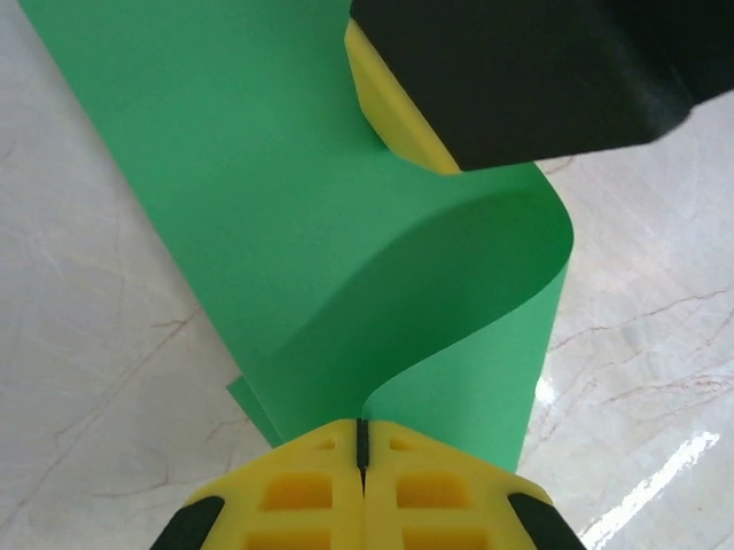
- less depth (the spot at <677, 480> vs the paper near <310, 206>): The paper near <310, 206>
